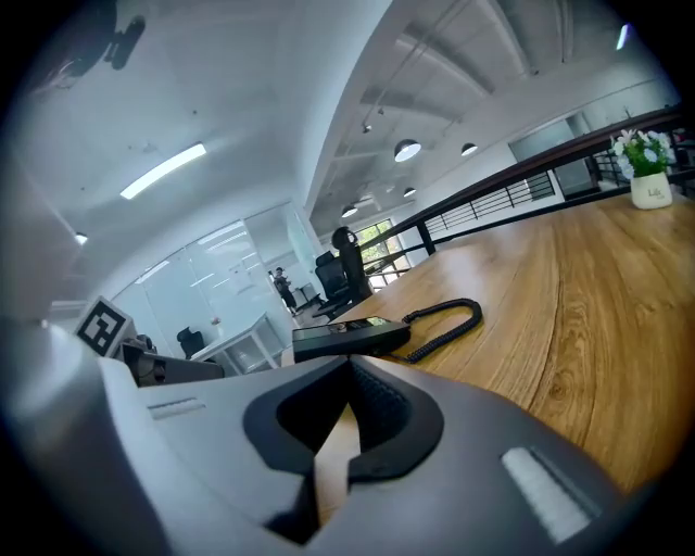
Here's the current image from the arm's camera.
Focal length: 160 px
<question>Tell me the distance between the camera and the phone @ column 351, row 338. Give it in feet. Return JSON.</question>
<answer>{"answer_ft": 0.8}</answer>
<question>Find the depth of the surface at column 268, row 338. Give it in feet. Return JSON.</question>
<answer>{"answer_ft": 8.0}</answer>
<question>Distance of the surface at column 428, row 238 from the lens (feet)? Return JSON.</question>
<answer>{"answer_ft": 3.7}</answer>
